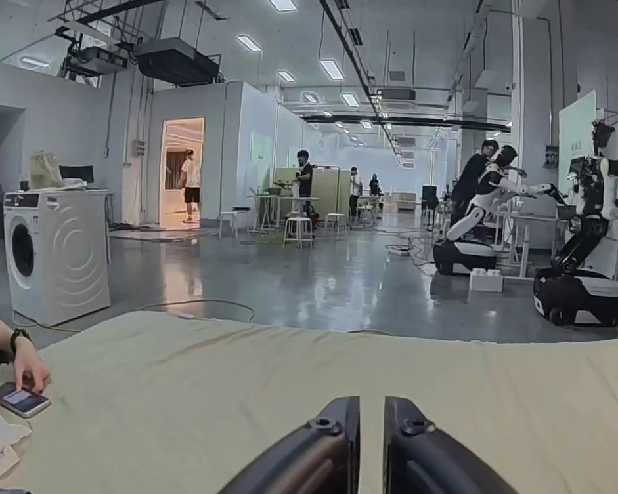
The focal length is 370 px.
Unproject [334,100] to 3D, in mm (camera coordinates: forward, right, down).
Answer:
(7409, 463, -3079)

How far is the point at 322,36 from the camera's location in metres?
6.486

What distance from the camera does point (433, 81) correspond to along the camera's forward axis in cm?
710.2

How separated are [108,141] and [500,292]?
7.122 m

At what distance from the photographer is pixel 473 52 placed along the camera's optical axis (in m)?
6.114

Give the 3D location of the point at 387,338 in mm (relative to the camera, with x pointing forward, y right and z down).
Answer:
(965, 205, 249)

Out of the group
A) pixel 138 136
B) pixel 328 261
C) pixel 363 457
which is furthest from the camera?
pixel 138 136

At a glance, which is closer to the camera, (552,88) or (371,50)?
(552,88)

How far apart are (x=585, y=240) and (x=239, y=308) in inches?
103.08

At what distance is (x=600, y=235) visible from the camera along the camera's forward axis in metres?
2.114

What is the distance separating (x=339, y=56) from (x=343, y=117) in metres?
1.401

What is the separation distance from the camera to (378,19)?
6.333 meters

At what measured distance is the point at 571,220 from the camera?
2324mm

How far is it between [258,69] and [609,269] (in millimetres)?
7484

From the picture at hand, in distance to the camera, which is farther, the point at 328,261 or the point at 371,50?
the point at 371,50

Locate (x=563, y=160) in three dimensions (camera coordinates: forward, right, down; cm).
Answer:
(366.8, 301.1, -106.8)

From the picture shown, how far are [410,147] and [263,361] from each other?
21.541 feet

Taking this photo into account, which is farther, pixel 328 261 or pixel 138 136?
pixel 138 136

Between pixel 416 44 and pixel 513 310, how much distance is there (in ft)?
20.650

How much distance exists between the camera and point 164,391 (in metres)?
0.668

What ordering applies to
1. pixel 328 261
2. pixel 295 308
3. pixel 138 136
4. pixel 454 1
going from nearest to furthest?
pixel 295 308 < pixel 328 261 < pixel 454 1 < pixel 138 136

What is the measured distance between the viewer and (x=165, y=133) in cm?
704.2

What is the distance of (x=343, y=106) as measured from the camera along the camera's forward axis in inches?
289.96
